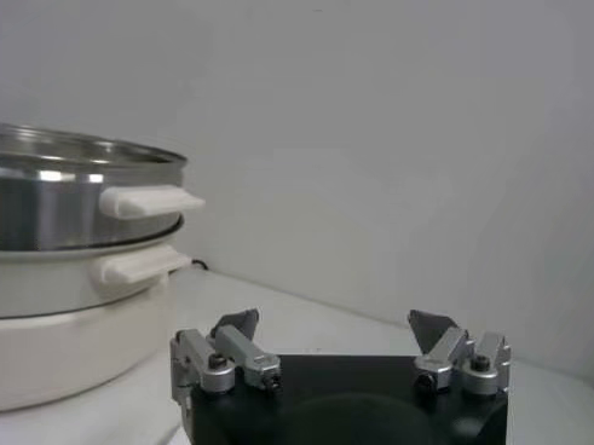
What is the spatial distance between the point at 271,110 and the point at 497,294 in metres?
0.46

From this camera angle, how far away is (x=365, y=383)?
0.15 metres

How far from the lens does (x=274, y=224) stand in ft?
2.28

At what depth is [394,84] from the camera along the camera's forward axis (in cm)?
58.8

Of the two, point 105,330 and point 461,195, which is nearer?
point 105,330

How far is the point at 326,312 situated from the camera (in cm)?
64.7

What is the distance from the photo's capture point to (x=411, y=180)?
23.54 inches

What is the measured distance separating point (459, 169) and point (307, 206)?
0.803 ft

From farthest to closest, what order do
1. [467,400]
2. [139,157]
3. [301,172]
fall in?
[301,172] > [139,157] > [467,400]

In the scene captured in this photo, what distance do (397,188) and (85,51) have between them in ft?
2.18

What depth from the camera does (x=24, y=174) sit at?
299mm

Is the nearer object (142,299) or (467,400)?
(467,400)

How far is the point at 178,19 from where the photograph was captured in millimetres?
711

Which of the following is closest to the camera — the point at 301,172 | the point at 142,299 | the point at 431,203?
the point at 142,299

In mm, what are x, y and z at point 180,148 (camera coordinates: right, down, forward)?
(-214, -137, 743)

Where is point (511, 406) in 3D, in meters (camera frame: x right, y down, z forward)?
(0.258, 0.222, 0.459)

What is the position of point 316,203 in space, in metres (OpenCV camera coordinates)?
(0.033, -0.031, 0.660)

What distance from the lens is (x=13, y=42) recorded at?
0.86m

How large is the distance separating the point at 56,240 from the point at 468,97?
530 mm

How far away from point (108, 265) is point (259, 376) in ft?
0.80

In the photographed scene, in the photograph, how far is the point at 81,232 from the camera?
329 mm

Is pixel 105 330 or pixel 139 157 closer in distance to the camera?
pixel 105 330

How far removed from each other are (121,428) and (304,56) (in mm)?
554
